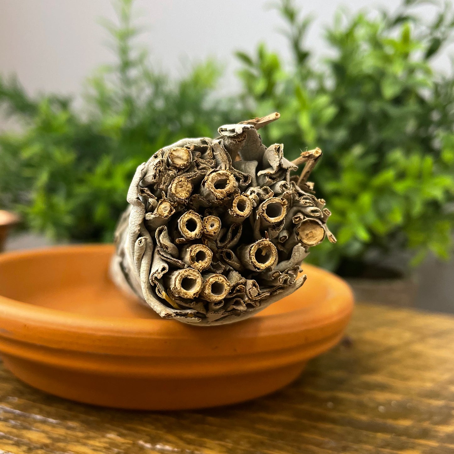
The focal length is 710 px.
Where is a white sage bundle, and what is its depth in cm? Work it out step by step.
Position in the image: (218, 227)
Opposite edges: (123, 289), (319, 156)
Size in the image = √((319 − 123)² + (289 − 156)²) = 237 px
Actual size ≈ 4.6 cm
Depth = focal length × actual size ÷ size in the image = 710 × 4.6 ÷ 237 = 13.8 cm
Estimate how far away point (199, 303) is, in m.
0.136
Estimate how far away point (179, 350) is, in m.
0.141
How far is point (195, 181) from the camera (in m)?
0.138
